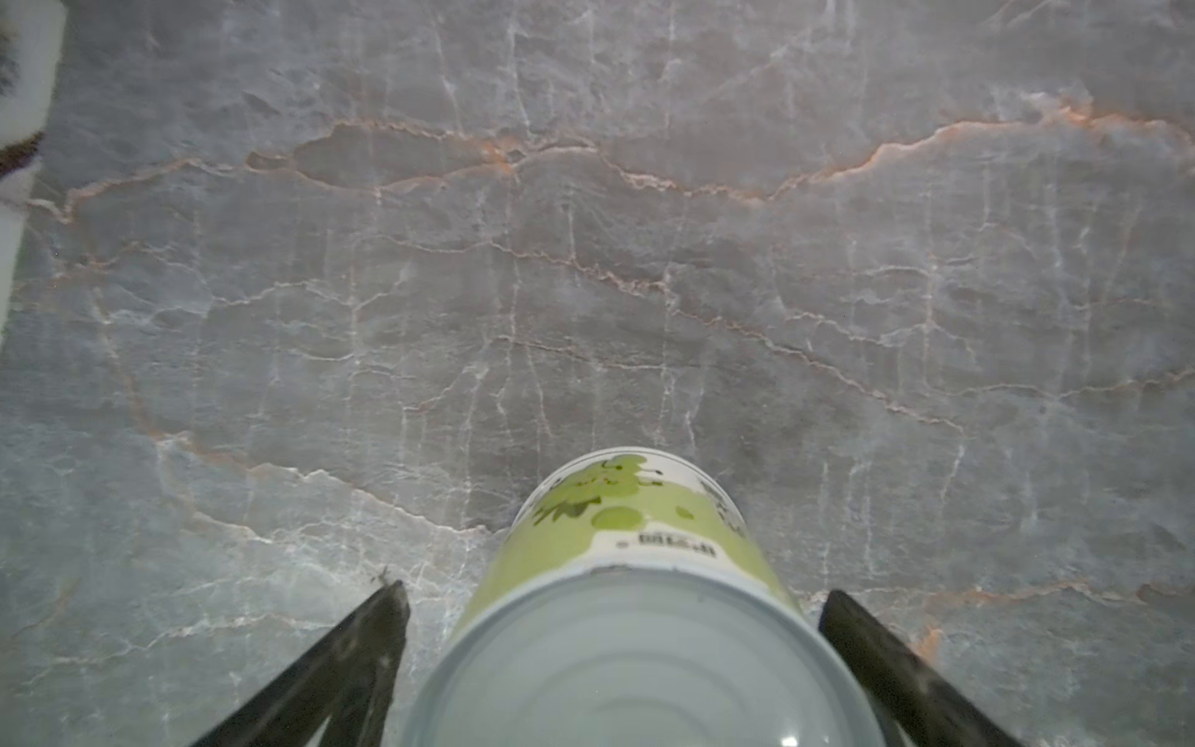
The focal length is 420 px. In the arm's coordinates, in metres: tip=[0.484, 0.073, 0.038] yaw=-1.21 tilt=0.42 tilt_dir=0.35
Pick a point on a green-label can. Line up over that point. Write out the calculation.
Green-label can: at (632, 634)
Going straight down, the gripper lands at: (606, 547)
Error right in the picture ≈ 0.003 m
Error up in the picture ≈ 0.016 m, after correcting for the viewing angle (in raw pixels, the point is below the landing spot)
Picture right, in the arm's axes = (cos(yaw), sin(yaw)) = (cos(-1.21), sin(-1.21)) = (0.353, -0.936)
Picture up, in the arm's axes = (-sin(yaw), cos(yaw)) = (0.936, 0.353)
Move = error right × picture right + error up × picture up = 0.003 × (0.353, -0.936) + 0.016 × (0.936, 0.353) = (0.016, 0.003) m
New position = tip + move = (0.484, 0.073) + (0.016, 0.003) = (0.500, 0.076) m
Distance to move = √(0.016² + 0.003²) = 0.016 m
Lined up before the move (within 0.02 m)? 0.016 < 0.02, so yes
